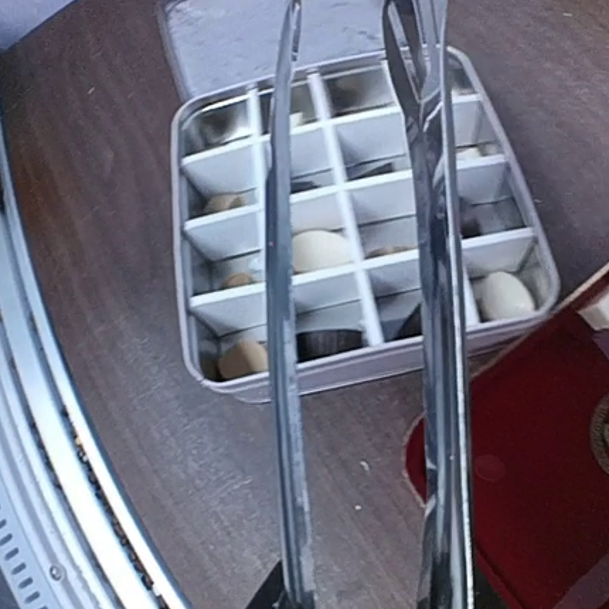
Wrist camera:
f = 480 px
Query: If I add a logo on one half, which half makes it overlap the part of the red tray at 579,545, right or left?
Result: Right.
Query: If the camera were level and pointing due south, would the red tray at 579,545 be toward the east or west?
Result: West.
